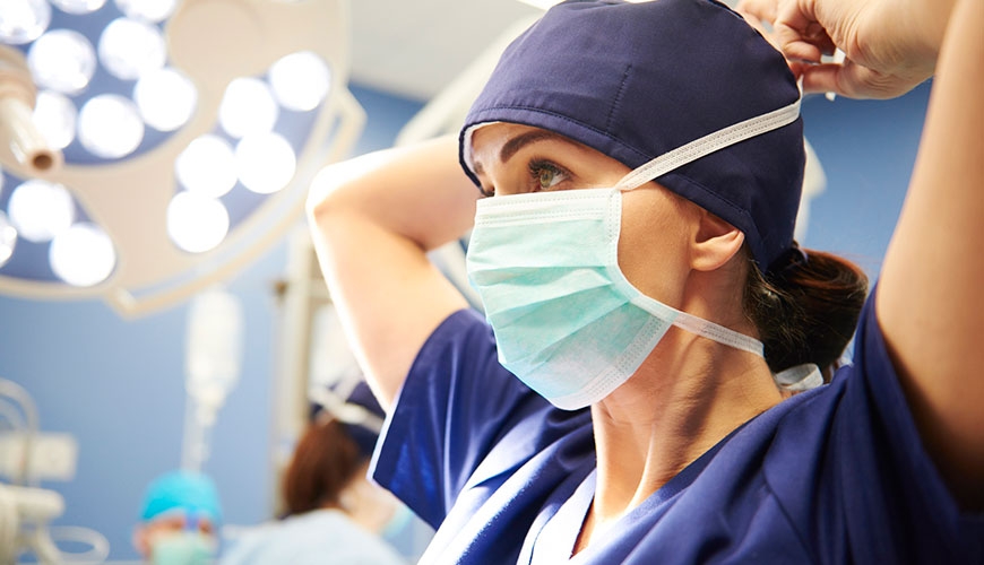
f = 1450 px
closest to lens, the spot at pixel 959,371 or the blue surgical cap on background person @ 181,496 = spot at pixel 959,371
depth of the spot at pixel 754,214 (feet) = 4.9
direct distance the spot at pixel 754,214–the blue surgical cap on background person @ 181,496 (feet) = 7.3
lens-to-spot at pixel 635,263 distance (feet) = 4.9
